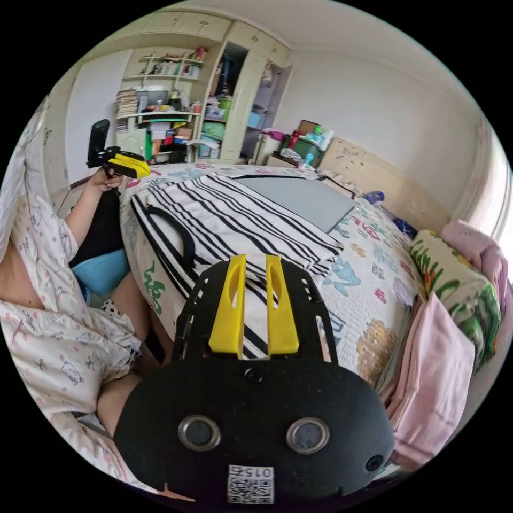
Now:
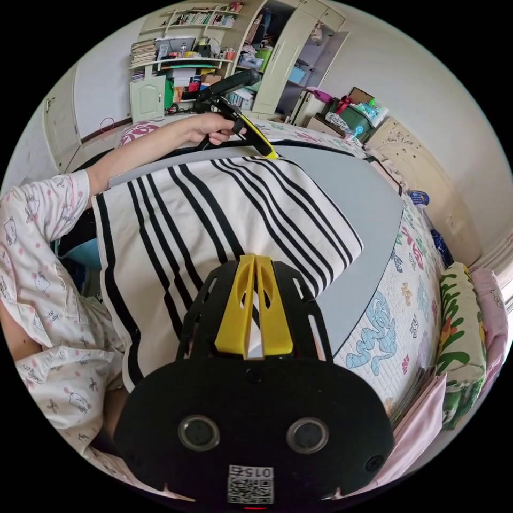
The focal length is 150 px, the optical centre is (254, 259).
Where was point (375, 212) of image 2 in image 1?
[318, 207]
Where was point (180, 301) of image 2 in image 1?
[196, 233]
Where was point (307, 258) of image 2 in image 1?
[260, 220]
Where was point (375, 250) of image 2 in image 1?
[317, 224]
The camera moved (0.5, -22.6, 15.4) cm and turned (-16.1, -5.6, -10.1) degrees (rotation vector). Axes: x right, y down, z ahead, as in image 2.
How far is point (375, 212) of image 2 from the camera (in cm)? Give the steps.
In image 1: (318, 207)
Lens distortion: too large to triangulate
Depth: about 48.1 cm
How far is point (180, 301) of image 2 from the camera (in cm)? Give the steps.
In image 1: (196, 233)
Lens distortion: too large to triangulate
Depth: about 16.4 cm
